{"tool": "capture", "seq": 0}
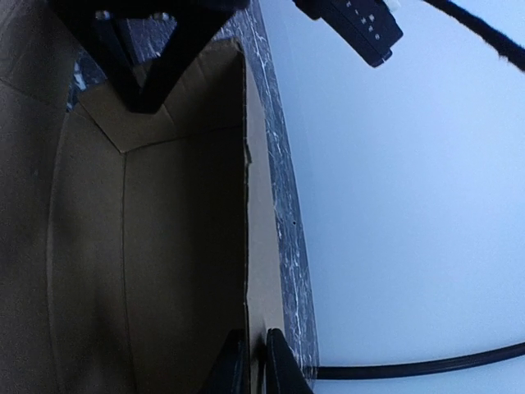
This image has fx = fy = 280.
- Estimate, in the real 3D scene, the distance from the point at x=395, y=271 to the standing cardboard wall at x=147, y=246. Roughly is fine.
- Around 61 cm, point to point.
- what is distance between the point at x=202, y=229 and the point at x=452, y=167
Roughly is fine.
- About 59 cm, straight-line.
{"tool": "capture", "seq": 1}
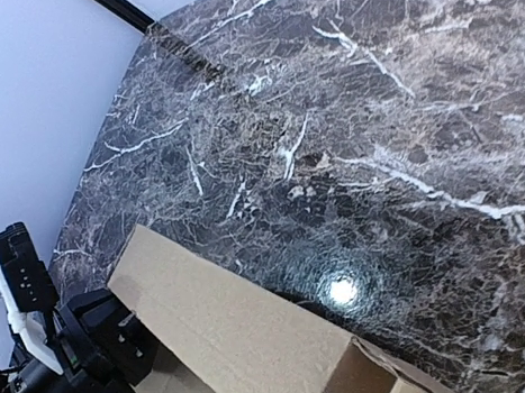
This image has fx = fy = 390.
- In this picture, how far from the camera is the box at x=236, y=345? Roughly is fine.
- I'd estimate 15 cm.
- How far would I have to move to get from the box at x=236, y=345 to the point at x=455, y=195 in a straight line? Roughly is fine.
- Straight line: 19 cm.
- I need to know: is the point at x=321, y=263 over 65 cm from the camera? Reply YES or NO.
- NO
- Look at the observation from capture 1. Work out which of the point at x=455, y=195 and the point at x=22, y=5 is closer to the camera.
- The point at x=455, y=195 is in front.
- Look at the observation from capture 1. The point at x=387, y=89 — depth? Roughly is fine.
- The camera is 32 cm from the point at x=387, y=89.
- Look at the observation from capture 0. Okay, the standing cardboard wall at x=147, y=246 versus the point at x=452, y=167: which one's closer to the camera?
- It's the standing cardboard wall at x=147, y=246.
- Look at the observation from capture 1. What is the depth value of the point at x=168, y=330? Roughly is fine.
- The point at x=168, y=330 sits about 18 cm away.
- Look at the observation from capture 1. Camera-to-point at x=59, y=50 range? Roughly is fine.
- Approximately 66 cm.
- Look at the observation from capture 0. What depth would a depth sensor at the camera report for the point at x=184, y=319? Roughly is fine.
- Somewhere near 14 cm.
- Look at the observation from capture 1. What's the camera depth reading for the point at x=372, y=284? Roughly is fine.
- It's 26 cm away.
